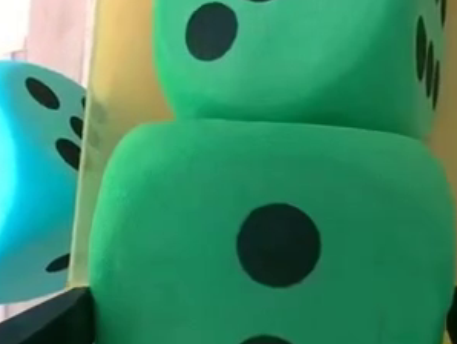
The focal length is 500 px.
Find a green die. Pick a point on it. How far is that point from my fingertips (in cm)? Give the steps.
Where the fingertips would meet: pixel (276, 305), depth ≈ 11.0 cm
Green die: pixel (272, 314), depth ≈ 9.4 cm
Ahead = object depth − fingertip depth = 9.4 − 11.0 = -1.6 cm
Right of the fingertips ≈ -0.2 cm
Down from the fingertips ≈ -0.1 cm
Distance = √(ahead² + right² + down²) = √((-1.6)² + (-0.2)² + (-0.1)²) = 1.6 cm
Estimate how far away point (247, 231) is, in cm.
9.4
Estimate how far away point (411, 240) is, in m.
0.092
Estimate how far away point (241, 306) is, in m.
0.094
